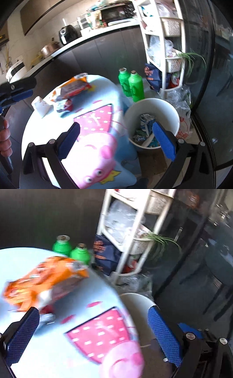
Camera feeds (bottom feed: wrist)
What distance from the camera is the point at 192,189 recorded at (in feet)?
2.08

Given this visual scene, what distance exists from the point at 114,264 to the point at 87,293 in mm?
637

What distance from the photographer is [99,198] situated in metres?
0.94

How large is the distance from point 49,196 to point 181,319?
4.065ft

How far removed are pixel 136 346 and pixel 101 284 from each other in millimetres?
171

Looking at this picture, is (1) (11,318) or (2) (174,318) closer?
(1) (11,318)

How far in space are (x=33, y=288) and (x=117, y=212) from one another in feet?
2.72

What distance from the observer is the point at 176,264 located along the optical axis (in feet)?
2.58

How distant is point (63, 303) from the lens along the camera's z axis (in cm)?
27.1

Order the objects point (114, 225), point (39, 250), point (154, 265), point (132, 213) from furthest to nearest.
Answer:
point (154, 265)
point (114, 225)
point (132, 213)
point (39, 250)

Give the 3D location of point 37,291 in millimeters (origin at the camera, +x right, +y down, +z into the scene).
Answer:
(-118, 13, 181)

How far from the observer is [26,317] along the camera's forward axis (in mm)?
82

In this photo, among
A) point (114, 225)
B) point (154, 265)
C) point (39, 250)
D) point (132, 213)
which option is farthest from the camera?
point (154, 265)

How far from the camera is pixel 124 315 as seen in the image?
297 millimetres

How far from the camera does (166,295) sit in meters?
1.01

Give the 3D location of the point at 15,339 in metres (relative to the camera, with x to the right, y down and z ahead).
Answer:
(-0.060, 0.037, 0.062)

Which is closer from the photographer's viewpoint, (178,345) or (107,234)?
(178,345)

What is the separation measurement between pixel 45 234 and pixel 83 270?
90.1 centimetres

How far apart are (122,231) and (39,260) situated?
59.6cm

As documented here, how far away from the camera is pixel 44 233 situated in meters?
0.90

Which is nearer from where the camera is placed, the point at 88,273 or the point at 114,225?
the point at 88,273

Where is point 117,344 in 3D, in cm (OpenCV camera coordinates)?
(0.5, 12.0, 24.7)

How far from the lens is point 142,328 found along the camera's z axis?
53.8 cm
